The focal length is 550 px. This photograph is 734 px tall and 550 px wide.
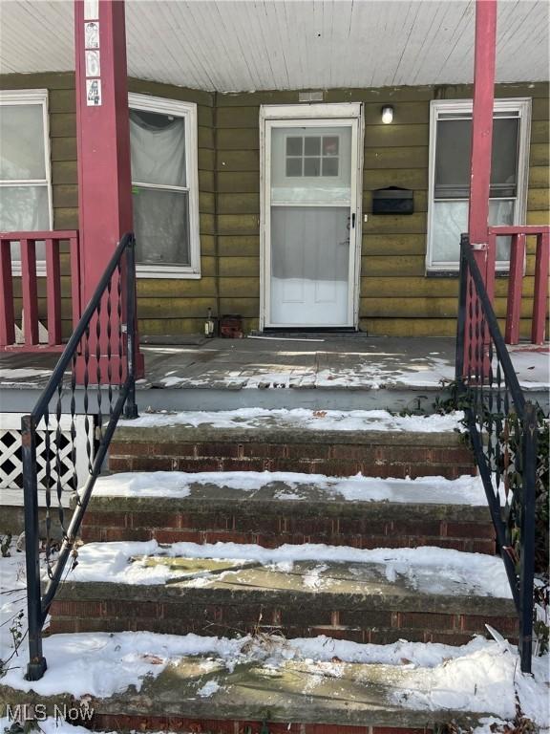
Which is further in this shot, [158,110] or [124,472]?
[158,110]

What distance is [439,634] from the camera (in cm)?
205

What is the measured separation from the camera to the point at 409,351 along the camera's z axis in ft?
14.7

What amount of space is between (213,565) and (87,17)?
292 centimetres

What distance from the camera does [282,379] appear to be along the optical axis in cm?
318

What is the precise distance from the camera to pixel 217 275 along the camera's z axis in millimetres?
5730

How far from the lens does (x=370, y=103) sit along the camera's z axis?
5328 millimetres

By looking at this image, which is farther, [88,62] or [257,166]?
[257,166]

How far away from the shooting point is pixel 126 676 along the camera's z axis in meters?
1.88

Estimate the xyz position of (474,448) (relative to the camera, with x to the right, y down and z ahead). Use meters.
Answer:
(0.94, 0.39, 2.59)

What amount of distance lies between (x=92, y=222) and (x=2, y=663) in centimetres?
216

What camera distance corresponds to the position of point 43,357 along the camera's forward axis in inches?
160

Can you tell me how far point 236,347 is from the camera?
4.76 meters

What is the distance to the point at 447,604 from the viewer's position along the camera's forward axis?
2.01 meters

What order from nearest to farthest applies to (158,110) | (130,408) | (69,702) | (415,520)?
(69,702) → (415,520) → (130,408) → (158,110)

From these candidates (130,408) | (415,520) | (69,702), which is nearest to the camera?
(69,702)

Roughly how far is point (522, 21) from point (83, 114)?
3385 millimetres

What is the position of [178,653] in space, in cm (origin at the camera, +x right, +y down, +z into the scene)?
(-36, 105, 201)

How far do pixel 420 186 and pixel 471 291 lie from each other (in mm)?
2814

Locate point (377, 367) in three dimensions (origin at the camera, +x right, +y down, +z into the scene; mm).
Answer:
(680, 3, 3629)

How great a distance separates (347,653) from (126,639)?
0.83m

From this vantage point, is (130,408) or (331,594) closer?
(331,594)

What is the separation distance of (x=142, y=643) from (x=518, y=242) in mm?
3191
